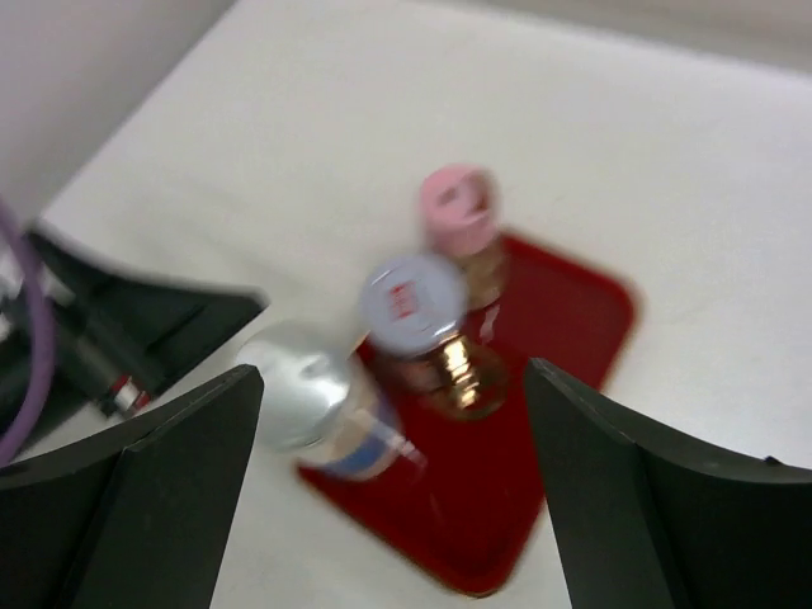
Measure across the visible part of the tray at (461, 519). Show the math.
Actual span ≈ 24.6 cm
Opposite edges: (389, 543), (588, 269)
Span in pixels = √((588 - 389)² + (543 - 269)²) = 339 px
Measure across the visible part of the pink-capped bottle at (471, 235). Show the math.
Actual span ≈ 4.7 cm
Opposite edges: (428, 242), (499, 232)
Span in pixels = √((499 - 428)² + (242 - 232)²) = 72 px
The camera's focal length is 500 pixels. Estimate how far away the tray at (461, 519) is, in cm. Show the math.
Depth = focal length × actual span / span in pixels = 500 × 24.6 / 339 = 36.3 cm
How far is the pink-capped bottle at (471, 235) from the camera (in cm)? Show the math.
Depth = focal length × actual span / span in pixels = 500 × 4.7 / 72 = 32.6 cm
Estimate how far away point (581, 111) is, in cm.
46.0
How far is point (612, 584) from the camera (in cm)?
8.8
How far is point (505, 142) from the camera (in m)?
0.46
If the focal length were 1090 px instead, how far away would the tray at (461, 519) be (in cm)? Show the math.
Depth = focal length × actual span / span in pixels = 1090 × 24.6 / 339 = 79.1 cm
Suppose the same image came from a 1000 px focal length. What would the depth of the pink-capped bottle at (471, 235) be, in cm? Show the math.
Depth = focal length × actual span / span in pixels = 1000 × 4.7 / 72 = 65.3 cm
